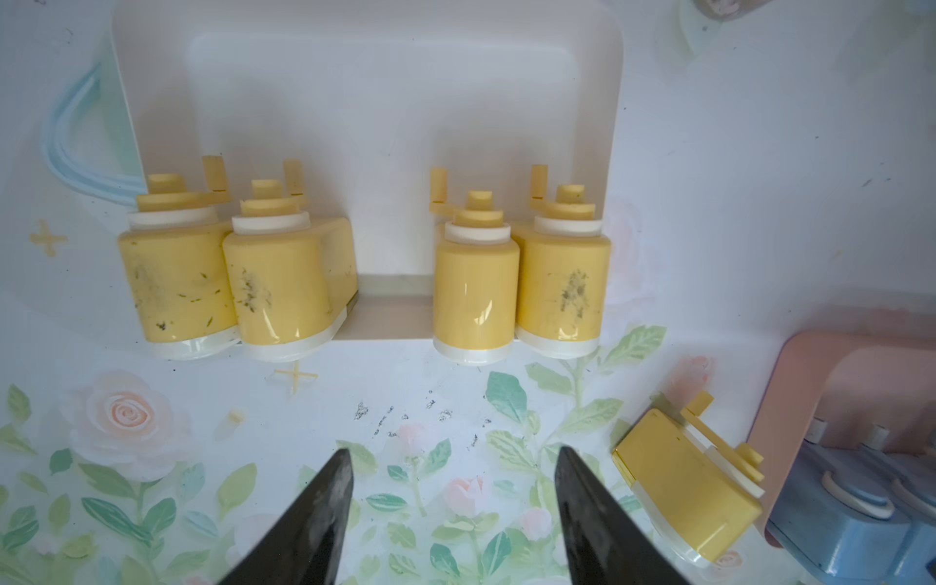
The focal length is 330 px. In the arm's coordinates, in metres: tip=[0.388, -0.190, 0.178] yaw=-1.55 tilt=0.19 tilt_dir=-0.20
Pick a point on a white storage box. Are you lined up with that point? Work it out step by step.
White storage box: at (405, 127)
Where the gripper would land: (451, 337)
Error right in the image ≈ -0.028 m
Error up in the image ≈ 0.108 m
Image right, in the arm's axes = (cos(yaw), sin(yaw)) = (cos(-1.55), sin(-1.55)) = (0.021, -1.000)
Image up, in the arm's axes = (-sin(yaw), cos(yaw)) = (1.000, 0.021)
Move = error right · image right + error up · image up = -0.028 · (0.021, -1.000) + 0.108 · (1.000, 0.021) = (0.107, 0.030) m
New position = tip + move = (0.388, -0.190) + (0.107, 0.030) = (0.495, -0.160) m
Length of the move = √(0.107² + 0.030²) = 0.111 m
Lined up (within 0.02 m)? 0.111 ≥ 0.02, so no
